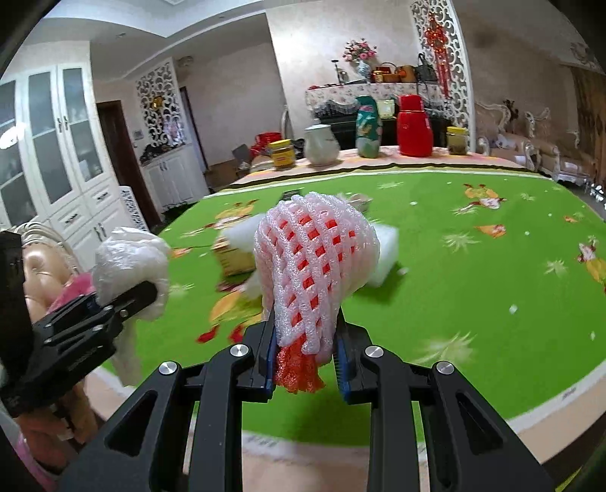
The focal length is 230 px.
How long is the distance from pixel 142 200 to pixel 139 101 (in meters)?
1.65

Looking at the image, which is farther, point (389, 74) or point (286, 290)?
point (389, 74)

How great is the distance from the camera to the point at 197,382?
64 mm

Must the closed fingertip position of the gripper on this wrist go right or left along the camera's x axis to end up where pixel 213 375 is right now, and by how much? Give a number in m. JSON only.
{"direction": "left", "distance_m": 0.030}

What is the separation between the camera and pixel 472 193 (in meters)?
0.43

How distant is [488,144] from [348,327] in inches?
116.95

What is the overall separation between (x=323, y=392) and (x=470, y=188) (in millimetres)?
549

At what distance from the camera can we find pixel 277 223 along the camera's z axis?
106 mm

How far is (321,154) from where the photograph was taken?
0.74 meters

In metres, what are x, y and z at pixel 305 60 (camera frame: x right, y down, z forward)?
(0.008, -2.207, 2.053)

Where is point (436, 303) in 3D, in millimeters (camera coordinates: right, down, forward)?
(146, 60, 225)

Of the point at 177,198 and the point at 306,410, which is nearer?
the point at 306,410

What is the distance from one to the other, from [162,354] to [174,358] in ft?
0.08

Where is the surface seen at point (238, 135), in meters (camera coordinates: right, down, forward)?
(-1.183, -2.018, 3.649)

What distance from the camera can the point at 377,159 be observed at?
0.76m

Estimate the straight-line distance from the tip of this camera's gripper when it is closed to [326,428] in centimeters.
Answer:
10.7

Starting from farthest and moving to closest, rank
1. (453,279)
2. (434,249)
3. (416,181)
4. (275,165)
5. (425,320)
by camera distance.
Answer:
(275,165)
(416,181)
(434,249)
(453,279)
(425,320)

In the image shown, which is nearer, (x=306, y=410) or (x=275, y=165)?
(x=306, y=410)

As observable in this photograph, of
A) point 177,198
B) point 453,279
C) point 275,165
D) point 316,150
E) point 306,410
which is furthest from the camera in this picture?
point 177,198

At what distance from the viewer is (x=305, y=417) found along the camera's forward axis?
0.16 metres

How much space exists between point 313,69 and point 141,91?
2.67 metres

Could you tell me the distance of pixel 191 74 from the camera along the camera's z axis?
9.643 feet

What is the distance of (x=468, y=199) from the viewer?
1.340ft

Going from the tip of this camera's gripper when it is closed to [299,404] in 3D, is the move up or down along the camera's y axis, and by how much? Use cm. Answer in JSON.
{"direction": "down", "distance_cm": 9.5}

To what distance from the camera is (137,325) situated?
278 mm

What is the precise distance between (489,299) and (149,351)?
426 mm

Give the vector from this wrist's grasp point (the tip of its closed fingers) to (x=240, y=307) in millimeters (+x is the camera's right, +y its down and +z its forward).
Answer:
(-82, 35, 151)
